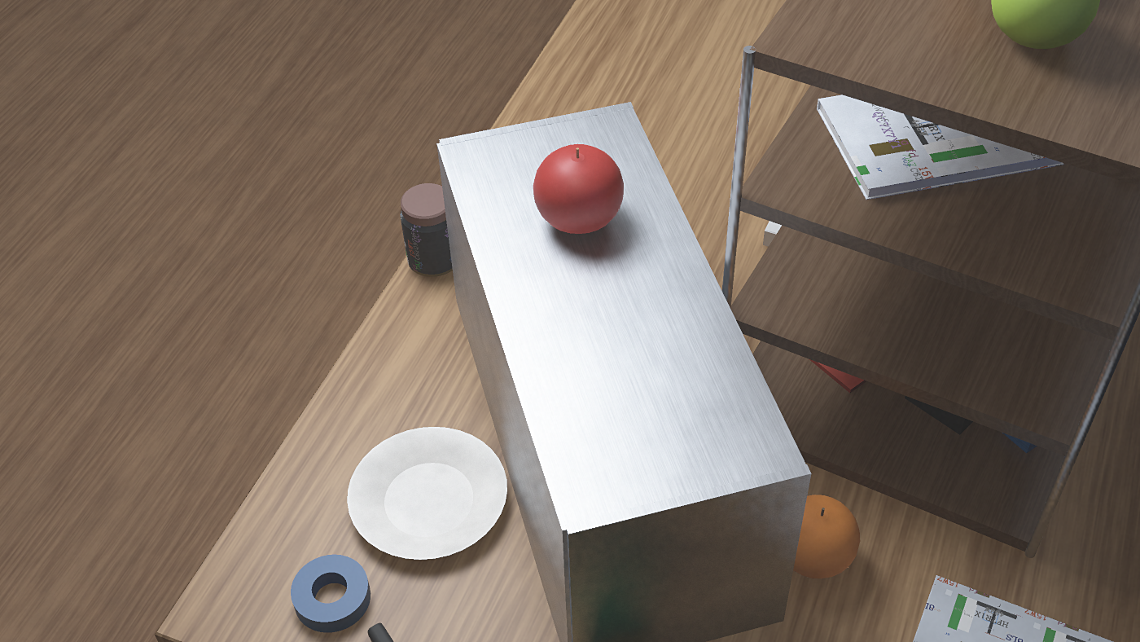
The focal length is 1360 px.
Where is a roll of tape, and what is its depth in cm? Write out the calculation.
Location: (335, 610)
Endpoints: (294, 605), (367, 581)
Size in pixels = √((367 − 294)² + (605 − 581)²) = 77 px
Physical size ≈ 6.8 cm
Distance from the camera = focal length × physical size / size in pixels = 1360 × 6.8 / 77 = 120.1 cm
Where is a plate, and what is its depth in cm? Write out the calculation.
Location: (427, 493)
Endpoints: (348, 493), (506, 493)
Size in pixels = 506 − 348 = 158 px
Physical size ≈ 15.1 cm
Distance from the camera = focal length × physical size / size in pixels = 1360 × 15.1 / 158 = 130.0 cm
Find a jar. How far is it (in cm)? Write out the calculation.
Location: (426, 230)
Endpoints: (419, 185), (430, 276)
Size in pixels = √((430 − 419)² + (276 − 185)²) = 92 px
Physical size ≈ 10.2 cm
Distance from the camera = focal length × physical size / size in pixels = 1360 × 10.2 / 92 = 150.8 cm
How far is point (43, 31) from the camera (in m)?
2.86
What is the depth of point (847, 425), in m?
1.34
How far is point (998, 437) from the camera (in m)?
1.33
